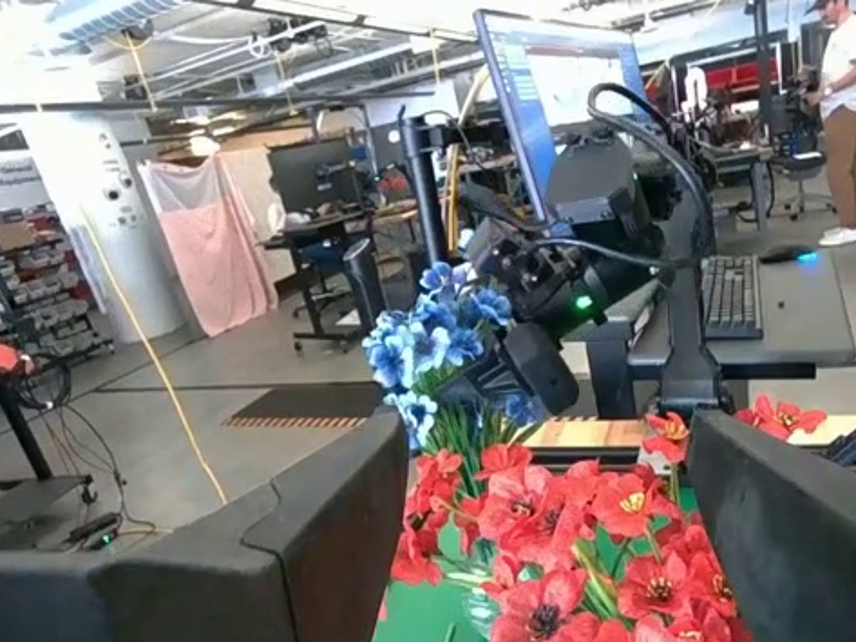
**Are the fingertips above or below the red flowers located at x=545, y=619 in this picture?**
In the picture, the fingertips are above the red flowers located at x=545, y=619.

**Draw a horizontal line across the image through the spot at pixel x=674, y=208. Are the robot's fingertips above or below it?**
The robot's fingertips appear below the spot at pixel x=674, y=208 in the image.

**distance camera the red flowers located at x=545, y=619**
As far as I can tell, the red flowers located at x=545, y=619 are 19.9 cm from the camera.

